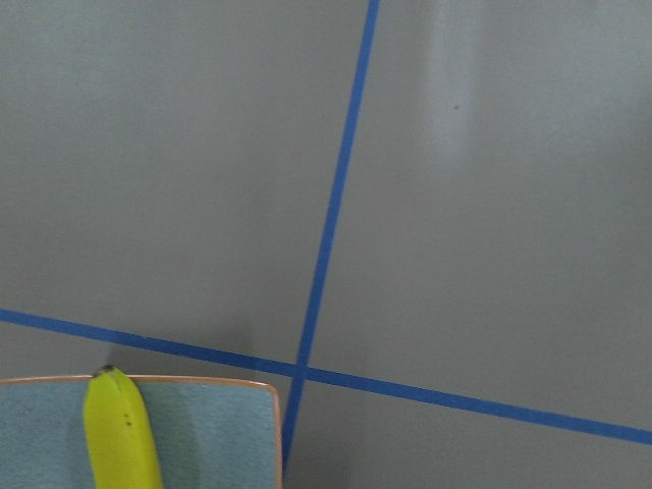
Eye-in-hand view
(1) the camera and the spot at pixel <276, 189> more than 0.83 meters apart? Write 1 for yes and 0 for no.
Solution: 0
(2) Find the depth of the spot at pixel <71, 205>. Measure in m. Tell me briefly.
Solution: The range from the camera to the spot at pixel <71, 205> is 0.423 meters.
(3) Find the depth of the spot at pixel <346, 109>. Measure in m. Tell me briefly.
Solution: Along the camera's viewing axis, the spot at pixel <346, 109> is 0.428 meters out.
